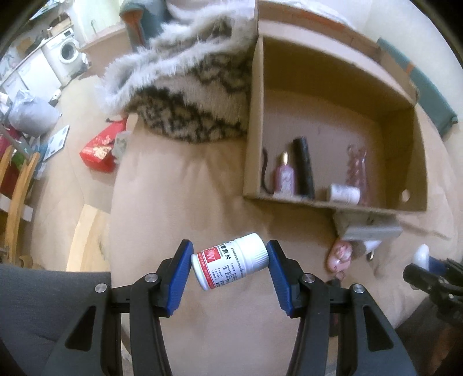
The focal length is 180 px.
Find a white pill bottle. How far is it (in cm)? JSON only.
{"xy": [230, 261], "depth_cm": 9.7}
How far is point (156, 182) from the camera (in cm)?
22.3
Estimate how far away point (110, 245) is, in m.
0.190
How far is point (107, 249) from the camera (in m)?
0.474
